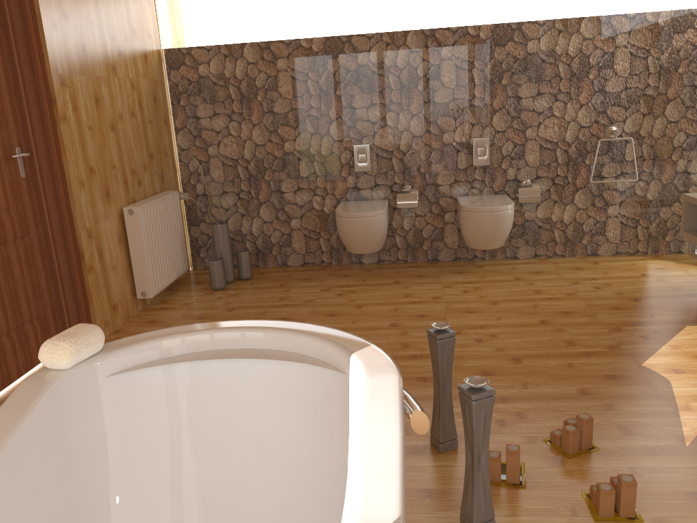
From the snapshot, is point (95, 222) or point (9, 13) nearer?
point (9, 13)

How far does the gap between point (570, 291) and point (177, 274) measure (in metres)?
2.69

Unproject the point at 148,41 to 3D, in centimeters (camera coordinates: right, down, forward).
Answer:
(-142, -156, 429)

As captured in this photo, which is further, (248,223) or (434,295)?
(248,223)

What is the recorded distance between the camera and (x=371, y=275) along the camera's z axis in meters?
4.47

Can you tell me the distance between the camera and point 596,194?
4442mm

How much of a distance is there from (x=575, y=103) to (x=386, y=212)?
61.2 inches

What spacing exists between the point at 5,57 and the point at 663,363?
349 centimetres

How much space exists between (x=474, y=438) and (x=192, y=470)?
78 centimetres

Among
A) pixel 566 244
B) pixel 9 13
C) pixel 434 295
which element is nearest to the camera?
pixel 9 13

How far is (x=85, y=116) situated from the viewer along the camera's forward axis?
11.2 feet

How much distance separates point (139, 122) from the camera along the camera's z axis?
410cm

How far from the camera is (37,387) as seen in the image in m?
1.35

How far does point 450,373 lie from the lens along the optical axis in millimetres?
2152

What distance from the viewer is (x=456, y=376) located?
2.79 metres

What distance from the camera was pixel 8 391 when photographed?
2922 mm

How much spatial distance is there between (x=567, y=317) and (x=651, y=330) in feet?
1.41

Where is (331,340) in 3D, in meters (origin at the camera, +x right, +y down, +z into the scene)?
(-0.04, 0.19, 1.49)

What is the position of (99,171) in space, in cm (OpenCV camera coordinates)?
(-147, -53, 355)

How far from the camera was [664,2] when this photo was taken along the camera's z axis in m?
4.07

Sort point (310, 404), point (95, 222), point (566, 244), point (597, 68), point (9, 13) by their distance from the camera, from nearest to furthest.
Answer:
point (310, 404) < point (9, 13) < point (95, 222) < point (597, 68) < point (566, 244)

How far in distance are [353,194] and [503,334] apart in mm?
1833

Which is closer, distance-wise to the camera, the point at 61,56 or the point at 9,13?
the point at 9,13
